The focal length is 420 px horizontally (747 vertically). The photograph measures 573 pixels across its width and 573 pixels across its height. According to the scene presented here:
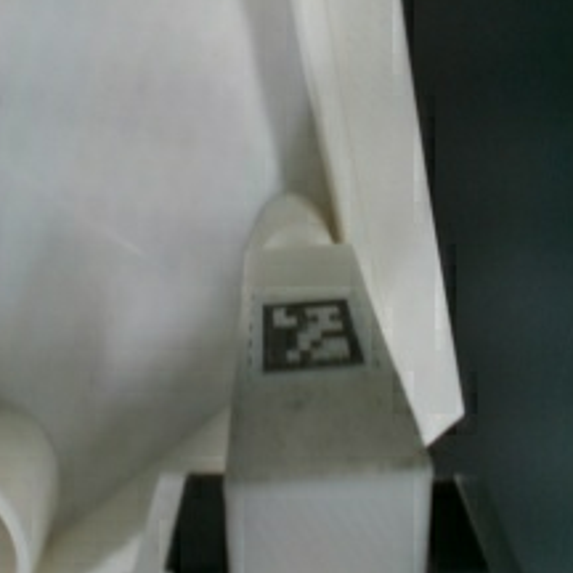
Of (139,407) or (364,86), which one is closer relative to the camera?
(364,86)

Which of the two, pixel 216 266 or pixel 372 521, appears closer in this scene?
pixel 372 521

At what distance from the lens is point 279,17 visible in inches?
5.51

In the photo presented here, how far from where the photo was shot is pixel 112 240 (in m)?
0.148

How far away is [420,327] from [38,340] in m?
0.134

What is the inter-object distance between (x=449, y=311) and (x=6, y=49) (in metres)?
0.166

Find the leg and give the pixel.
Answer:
[314, 362]

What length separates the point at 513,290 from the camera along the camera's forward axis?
0.170 m

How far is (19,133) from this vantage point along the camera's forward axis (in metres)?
0.139

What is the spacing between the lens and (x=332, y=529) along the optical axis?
64mm

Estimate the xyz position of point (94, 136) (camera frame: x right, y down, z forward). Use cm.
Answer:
(-6.4, -2.8, 14.1)

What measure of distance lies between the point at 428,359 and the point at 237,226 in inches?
2.80

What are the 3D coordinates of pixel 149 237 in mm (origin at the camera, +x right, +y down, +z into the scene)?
(-48, -10, 149)

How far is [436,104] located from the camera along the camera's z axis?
0.153m

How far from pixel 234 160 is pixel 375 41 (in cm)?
5.4

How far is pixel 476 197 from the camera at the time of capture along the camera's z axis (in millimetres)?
161

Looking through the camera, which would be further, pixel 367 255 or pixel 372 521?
pixel 367 255

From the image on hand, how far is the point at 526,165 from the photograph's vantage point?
0.161 m
